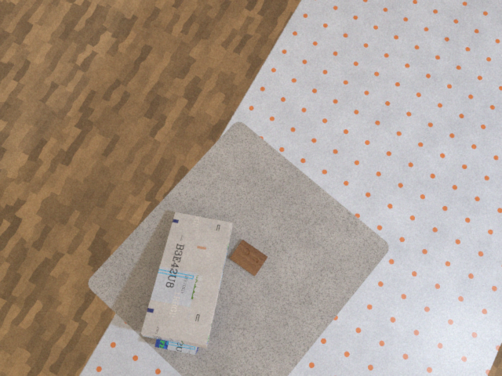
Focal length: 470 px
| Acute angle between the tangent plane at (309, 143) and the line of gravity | 90° |
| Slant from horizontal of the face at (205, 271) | 17° |
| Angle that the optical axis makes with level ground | 78° |
